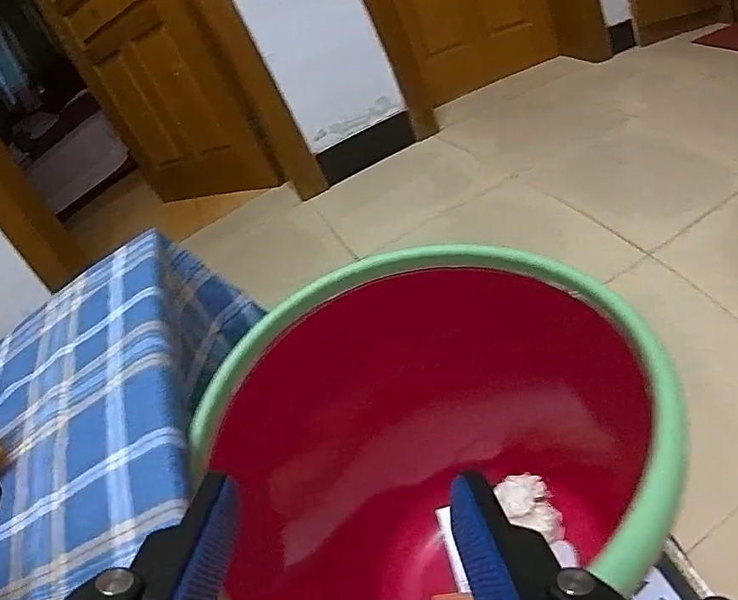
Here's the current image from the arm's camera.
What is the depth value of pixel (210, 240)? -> Approximately 179.4 centimeters.
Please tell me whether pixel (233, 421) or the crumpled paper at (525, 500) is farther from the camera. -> The crumpled paper at (525, 500), it's more distant.
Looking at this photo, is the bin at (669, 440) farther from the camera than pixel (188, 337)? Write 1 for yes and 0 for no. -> 0
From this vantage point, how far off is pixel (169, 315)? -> The camera is 35.1 centimeters from pixel (169, 315).
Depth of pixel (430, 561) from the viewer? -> 39.6 centimeters, roughly.
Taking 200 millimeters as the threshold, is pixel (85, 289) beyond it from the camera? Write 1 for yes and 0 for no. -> 1
